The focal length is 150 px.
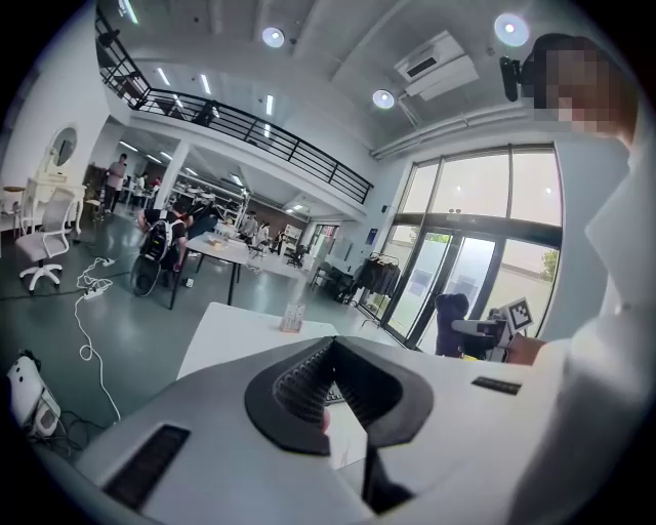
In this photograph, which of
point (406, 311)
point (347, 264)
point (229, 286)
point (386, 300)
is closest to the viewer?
point (229, 286)

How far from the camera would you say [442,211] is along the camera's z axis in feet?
9.261

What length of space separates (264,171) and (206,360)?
404.1 centimetres

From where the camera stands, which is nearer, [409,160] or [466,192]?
[466,192]

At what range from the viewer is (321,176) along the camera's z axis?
4.170 m

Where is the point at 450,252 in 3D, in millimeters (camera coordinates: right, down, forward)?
(2242, -137, 2436)

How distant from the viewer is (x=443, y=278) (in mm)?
2418

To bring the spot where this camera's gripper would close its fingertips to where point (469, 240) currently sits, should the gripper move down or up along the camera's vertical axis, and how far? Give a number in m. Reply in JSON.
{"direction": "up", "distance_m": 0.405}

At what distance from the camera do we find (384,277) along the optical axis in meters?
2.991

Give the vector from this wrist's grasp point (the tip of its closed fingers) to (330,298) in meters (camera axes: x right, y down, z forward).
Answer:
(0.027, 0.951, 3.821)

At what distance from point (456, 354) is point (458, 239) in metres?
3.026

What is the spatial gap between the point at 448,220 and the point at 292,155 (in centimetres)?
405.3

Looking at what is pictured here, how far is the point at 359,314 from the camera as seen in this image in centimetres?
362.0

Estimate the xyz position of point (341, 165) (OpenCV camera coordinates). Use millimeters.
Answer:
(376, -2818, 4179)

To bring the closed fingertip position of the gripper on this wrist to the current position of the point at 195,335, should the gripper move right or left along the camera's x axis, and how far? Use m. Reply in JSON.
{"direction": "left", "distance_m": 0.468}

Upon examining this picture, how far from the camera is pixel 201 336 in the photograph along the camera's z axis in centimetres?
41.4

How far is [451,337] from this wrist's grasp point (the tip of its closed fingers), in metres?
0.331

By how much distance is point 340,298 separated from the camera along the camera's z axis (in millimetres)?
3824

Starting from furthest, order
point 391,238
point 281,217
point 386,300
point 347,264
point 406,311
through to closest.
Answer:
point 281,217 > point 347,264 > point 391,238 > point 386,300 > point 406,311

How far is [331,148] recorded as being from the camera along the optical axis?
4038 mm

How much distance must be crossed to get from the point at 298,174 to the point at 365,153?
256.8 cm

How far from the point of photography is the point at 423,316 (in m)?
2.498

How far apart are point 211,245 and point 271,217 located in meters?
5.422

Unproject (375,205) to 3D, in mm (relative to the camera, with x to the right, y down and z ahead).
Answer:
(1369, -1613, 4322)

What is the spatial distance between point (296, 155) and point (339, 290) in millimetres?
3857

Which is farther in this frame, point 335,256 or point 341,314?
point 335,256

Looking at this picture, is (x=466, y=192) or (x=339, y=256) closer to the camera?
(x=466, y=192)
